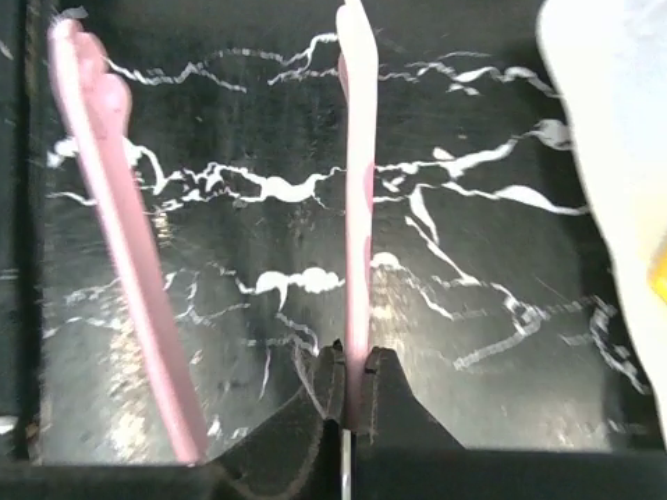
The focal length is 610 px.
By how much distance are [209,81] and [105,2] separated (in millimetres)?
43

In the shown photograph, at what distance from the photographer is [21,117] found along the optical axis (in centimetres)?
21.5

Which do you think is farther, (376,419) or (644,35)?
(644,35)

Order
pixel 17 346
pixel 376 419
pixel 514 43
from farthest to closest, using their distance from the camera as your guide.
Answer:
pixel 514 43 > pixel 17 346 > pixel 376 419

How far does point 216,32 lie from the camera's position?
22.2 cm

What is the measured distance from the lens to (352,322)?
13.2 cm

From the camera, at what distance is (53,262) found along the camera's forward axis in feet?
0.696

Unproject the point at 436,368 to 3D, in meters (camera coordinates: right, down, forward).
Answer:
(0.039, 0.044, 0.222)

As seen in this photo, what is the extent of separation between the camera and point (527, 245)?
0.228 m

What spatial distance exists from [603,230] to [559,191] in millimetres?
28

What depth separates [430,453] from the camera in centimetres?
3.3

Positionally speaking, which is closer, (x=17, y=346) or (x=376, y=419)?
(x=376, y=419)

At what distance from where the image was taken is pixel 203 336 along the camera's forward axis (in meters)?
0.215

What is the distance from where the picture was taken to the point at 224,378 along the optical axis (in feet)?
0.704

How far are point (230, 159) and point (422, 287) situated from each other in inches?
3.26

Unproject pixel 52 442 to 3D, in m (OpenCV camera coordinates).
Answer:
(-0.094, 0.065, 0.208)

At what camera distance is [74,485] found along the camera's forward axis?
0.110 ft

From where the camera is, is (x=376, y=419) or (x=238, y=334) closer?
(x=376, y=419)

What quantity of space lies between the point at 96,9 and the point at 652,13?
200 mm

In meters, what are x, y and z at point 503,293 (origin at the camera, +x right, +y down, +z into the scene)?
(0.065, 0.017, 0.226)

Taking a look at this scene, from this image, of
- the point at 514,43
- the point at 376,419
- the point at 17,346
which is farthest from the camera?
the point at 514,43

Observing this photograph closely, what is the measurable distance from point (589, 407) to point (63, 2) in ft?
0.790
